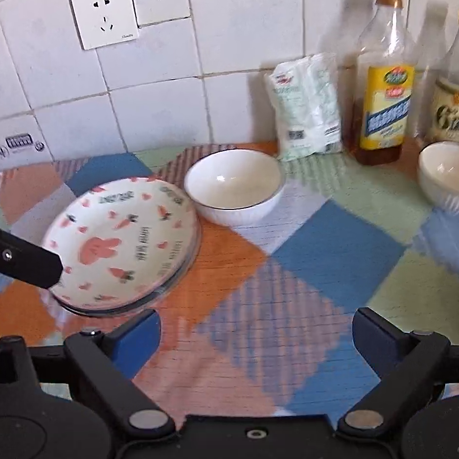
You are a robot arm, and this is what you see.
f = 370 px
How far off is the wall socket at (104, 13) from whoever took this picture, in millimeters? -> 407 mm
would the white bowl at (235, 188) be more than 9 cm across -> yes
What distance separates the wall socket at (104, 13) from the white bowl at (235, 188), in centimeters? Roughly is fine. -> 31 cm
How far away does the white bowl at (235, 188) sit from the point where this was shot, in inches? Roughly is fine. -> 19 in
